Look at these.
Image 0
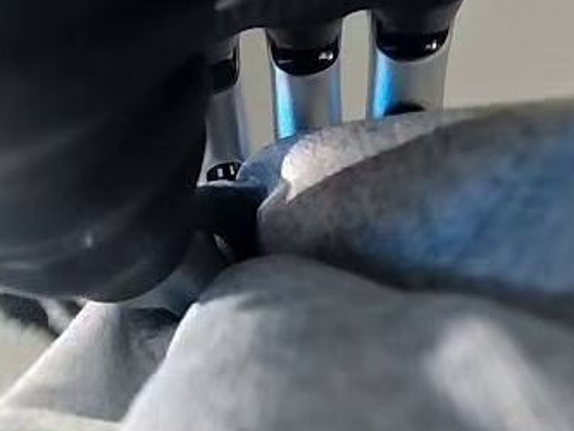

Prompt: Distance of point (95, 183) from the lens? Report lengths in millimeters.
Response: 65 mm

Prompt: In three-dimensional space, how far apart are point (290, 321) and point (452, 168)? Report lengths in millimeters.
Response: 36 mm

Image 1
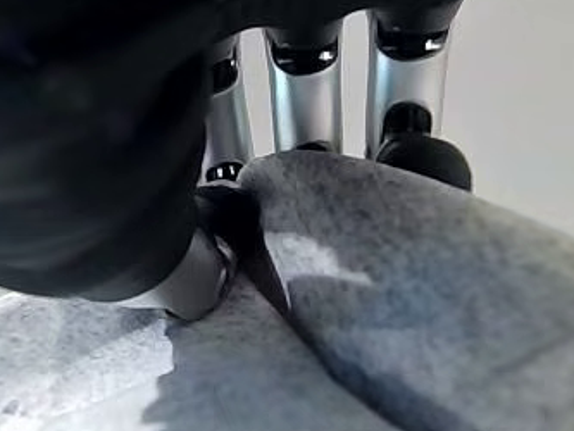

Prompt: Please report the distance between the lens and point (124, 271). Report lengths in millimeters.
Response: 81 mm

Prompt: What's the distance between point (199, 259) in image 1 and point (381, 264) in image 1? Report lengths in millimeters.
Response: 32 mm

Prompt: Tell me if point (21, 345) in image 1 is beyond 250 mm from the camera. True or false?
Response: false

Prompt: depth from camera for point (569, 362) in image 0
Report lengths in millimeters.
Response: 69 mm

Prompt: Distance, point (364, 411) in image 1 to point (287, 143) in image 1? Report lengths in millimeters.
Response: 92 mm

